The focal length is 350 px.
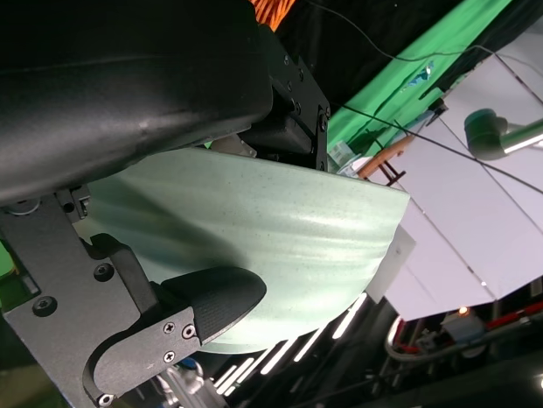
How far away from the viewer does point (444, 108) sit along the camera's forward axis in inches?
61.75

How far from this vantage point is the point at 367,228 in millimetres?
131

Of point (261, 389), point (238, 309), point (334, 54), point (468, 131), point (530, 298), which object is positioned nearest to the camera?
point (238, 309)

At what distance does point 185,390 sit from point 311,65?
90.76 inches

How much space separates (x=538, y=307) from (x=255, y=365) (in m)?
3.933

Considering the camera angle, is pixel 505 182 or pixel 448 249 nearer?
pixel 505 182

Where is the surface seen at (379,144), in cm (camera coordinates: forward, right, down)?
(122.8, 39.2, -21.6)

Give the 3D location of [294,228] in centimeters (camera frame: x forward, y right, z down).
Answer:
(11.9, 0.8, 0.9)

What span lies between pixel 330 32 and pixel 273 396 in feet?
19.545

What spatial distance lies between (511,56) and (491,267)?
1015 millimetres

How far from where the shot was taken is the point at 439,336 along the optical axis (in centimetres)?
429.1

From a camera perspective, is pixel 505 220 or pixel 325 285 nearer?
pixel 325 285

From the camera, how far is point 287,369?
5.620 metres

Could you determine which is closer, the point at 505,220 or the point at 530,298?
the point at 505,220

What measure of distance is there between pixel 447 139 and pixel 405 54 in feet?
3.839

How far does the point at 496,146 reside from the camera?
1206 millimetres

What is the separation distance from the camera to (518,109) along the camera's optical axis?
147.5 centimetres

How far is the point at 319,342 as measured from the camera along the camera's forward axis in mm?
5602

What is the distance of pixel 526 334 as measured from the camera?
340.5 cm

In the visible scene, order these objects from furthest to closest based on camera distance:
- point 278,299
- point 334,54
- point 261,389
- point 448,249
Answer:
1. point 261,389
2. point 448,249
3. point 334,54
4. point 278,299

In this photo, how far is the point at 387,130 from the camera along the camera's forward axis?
1.198 metres

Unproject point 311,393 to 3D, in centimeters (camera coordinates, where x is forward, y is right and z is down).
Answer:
(521.9, 62.2, 292.9)

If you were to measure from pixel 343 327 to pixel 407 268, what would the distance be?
12.846 feet
